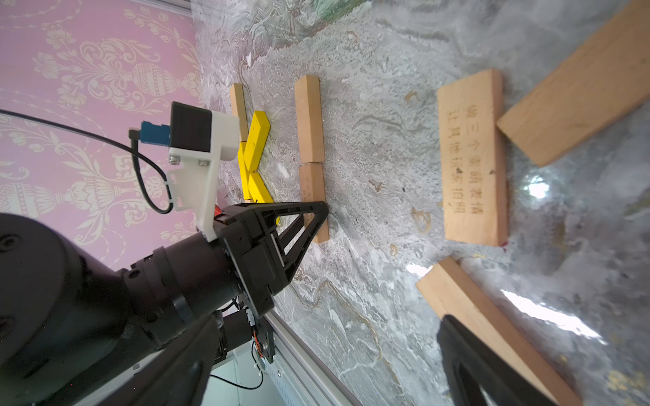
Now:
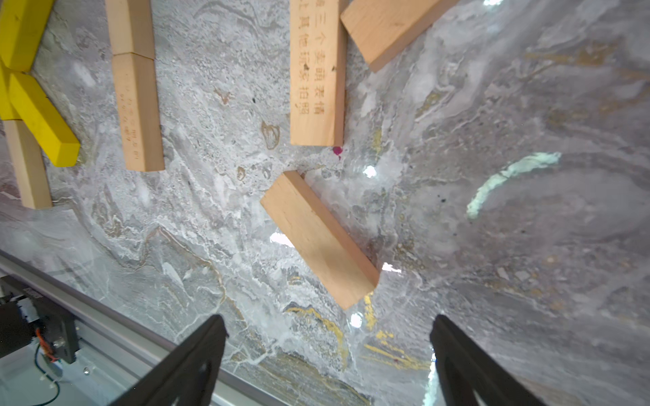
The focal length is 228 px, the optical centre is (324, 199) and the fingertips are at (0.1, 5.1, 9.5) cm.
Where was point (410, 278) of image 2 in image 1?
out of view
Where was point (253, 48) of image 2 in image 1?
[401, 148]
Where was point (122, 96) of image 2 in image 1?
[305, 191]
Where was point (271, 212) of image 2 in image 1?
[427, 297]
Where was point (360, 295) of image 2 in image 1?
out of view
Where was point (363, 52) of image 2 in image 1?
[531, 155]
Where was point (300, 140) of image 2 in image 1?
[456, 236]
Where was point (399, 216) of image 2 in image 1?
[611, 336]
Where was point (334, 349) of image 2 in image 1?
out of view
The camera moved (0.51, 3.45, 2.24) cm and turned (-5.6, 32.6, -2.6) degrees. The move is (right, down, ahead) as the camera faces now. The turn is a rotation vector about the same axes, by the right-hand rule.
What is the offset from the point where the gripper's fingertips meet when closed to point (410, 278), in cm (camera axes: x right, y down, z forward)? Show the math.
In image 1: out of view, so can't triangulate
Depth ≈ 12.2 cm
Right of the camera ≈ 4.6 cm
Down from the camera ≈ 4.0 cm
From the fingertips = (right, down, depth) − fingertips = (4.6, 4.0, 12.2) − (0.1, 5.1, 9.5) = (4.5, -1.1, 2.7) cm
Would closing now pinch that exact spot? no
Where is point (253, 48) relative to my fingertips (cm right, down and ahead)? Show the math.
In image 1: (401, 148)
Lens distortion: small, but non-square pixels can throw off triangulation
Depth ≈ 13.4 cm
Right of the camera ≈ -4.2 cm
Down from the camera ≈ -8.2 cm
From the fingertips = (right, down, depth) − fingertips = (-4.2, -8.2, 13.4) − (0.1, 5.1, 9.5) = (-4.3, -13.3, 3.9) cm
Would closing now pinch that exact spot? no
